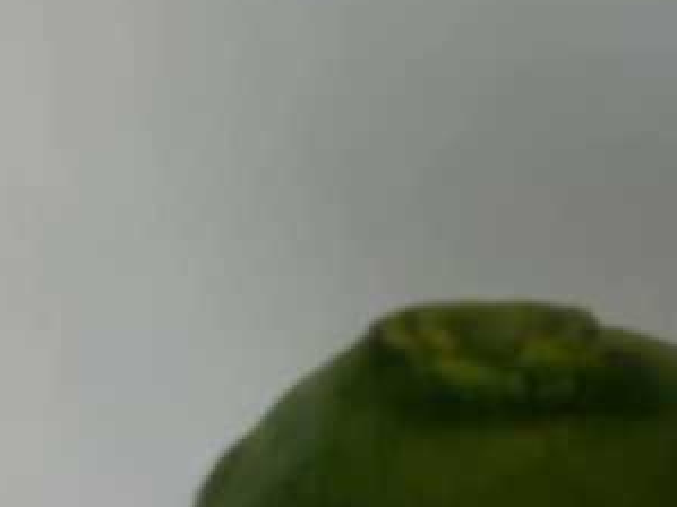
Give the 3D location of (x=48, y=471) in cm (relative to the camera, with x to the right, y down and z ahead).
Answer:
(-4.3, 3.3, 20.9)

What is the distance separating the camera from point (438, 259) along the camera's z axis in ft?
0.647

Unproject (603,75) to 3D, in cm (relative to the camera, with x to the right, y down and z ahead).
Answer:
(3.7, -2.5, 18.9)

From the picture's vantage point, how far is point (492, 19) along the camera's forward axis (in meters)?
0.188

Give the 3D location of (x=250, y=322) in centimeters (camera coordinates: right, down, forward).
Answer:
(-1.3, 1.0, 20.1)

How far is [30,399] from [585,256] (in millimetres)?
84

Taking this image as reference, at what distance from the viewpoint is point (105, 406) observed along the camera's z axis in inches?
8.09

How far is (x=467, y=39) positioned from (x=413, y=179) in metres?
0.021

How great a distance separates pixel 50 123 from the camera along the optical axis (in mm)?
195

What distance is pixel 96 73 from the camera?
0.193 meters

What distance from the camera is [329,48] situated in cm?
19.1

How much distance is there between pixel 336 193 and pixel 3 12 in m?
0.050

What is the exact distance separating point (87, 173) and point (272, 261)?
0.093ft

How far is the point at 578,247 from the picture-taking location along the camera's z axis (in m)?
0.196

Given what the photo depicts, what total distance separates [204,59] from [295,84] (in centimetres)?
1.3

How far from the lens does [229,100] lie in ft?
0.633

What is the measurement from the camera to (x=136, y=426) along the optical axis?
0.676ft
